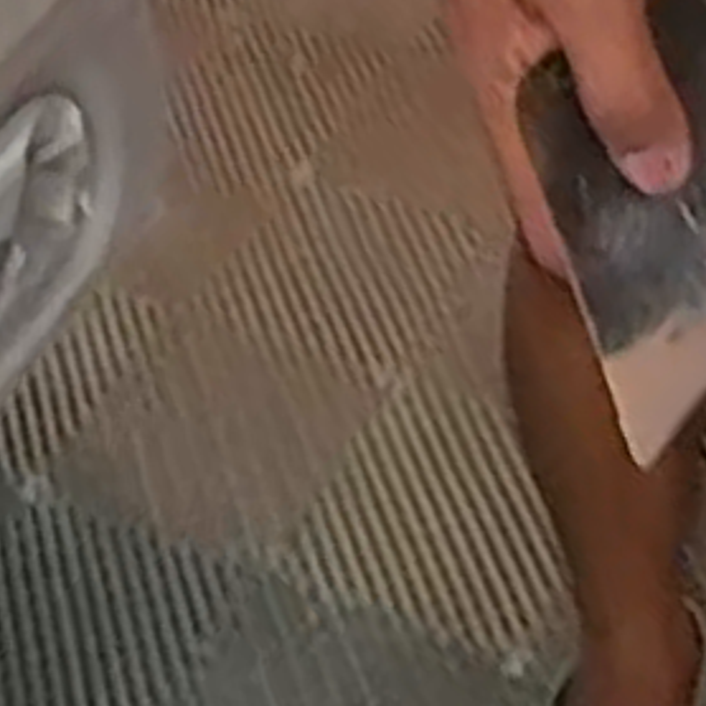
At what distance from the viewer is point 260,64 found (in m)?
1.640

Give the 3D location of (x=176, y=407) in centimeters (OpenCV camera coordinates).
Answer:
(-13.9, 4.2, 135.1)

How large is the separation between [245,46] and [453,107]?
24.7 cm

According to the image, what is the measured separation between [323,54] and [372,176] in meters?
0.189

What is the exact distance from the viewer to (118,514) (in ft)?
4.211

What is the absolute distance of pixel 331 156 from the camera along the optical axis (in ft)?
5.058

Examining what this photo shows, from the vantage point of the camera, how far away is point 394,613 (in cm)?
118.0

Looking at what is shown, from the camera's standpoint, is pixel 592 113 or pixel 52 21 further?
pixel 52 21

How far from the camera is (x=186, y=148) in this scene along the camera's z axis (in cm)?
156.6

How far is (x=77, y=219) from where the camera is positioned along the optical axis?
2.243 feet

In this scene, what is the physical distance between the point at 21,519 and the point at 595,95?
37.93 inches

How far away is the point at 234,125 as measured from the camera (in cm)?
158.6

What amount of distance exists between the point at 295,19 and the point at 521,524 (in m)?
0.683

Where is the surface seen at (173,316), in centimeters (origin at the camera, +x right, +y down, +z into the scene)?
(-15.0, -3.2, 142.2)

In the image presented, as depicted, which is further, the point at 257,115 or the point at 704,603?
the point at 257,115

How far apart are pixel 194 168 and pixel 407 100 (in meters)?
0.213

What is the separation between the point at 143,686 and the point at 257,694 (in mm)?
79

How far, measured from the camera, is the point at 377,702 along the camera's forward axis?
113.1cm

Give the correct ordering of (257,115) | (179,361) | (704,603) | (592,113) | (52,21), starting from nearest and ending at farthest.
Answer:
(592,113) < (52,21) < (704,603) < (179,361) < (257,115)

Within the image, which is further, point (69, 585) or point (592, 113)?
point (69, 585)

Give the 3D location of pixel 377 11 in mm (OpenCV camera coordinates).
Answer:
(23, -350, 1673)

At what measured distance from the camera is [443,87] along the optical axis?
5.174ft

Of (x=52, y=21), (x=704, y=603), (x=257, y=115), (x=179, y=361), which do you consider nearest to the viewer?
(x=52, y=21)
